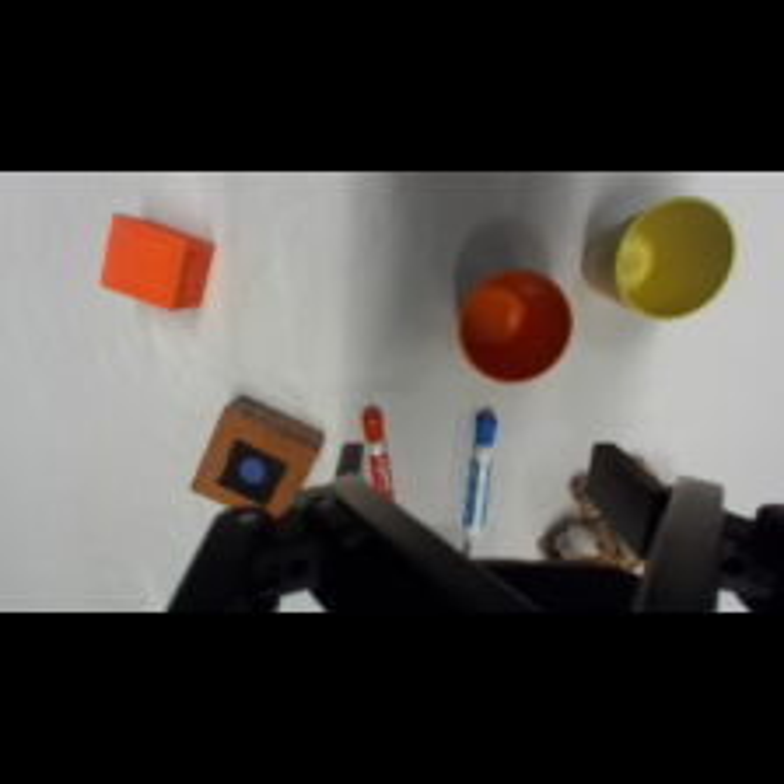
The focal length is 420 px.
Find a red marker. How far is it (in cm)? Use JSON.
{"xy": [372, 421], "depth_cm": 38.7}
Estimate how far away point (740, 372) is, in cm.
38.6
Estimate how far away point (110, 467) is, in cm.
41.4
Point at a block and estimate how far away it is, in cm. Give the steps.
Position in the image: (148, 264)
Endpoints: (145, 297), (168, 228)
Apparent size = sqrt((168 - 145)^2 + (297 - 228)^2) = 73 px
Physical size ≈ 5.5 cm
Distance from the camera = focal length * physical size / apparent size = 420 * 5.5 / 73 = 31.6 cm
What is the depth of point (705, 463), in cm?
40.9
